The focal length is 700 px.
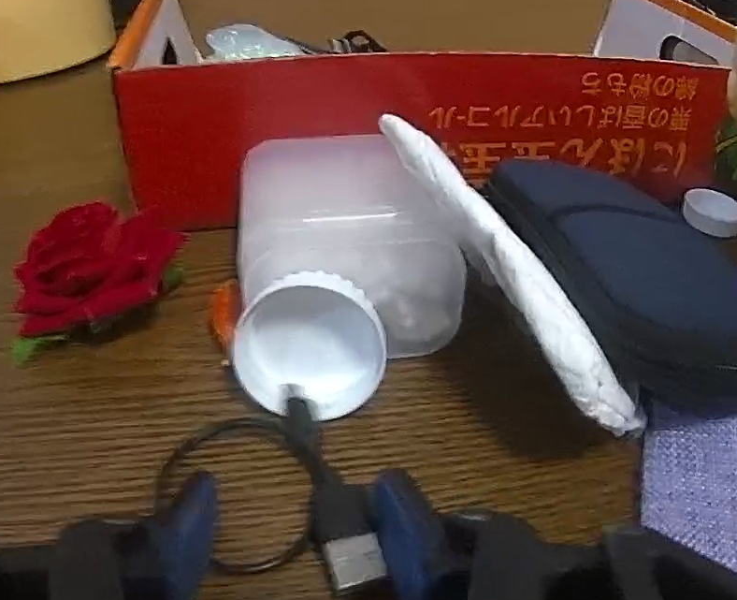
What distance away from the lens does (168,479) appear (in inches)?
6.89

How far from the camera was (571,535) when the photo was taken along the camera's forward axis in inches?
6.46

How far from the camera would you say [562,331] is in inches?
6.13

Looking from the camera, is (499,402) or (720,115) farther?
(720,115)

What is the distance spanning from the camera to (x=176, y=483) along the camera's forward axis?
0.569ft

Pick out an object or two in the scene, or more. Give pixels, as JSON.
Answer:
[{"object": "limp black USB cable", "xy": [332, 515]}]

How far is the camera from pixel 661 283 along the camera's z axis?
0.585 feet

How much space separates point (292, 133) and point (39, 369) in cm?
12.4

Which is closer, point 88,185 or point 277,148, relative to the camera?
point 277,148

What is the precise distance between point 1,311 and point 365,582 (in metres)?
0.17

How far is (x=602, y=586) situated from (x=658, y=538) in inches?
0.51

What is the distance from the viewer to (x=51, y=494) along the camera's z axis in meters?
0.17

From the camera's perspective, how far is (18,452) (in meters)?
0.18

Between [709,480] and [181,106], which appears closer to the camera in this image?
[709,480]

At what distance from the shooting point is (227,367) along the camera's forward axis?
0.690 feet

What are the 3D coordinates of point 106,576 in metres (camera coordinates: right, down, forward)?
(-0.032, 0.035, 0.078)

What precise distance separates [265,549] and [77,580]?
87 millimetres

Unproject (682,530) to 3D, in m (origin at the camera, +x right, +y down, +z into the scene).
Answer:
(0.081, 0.057, 0.158)
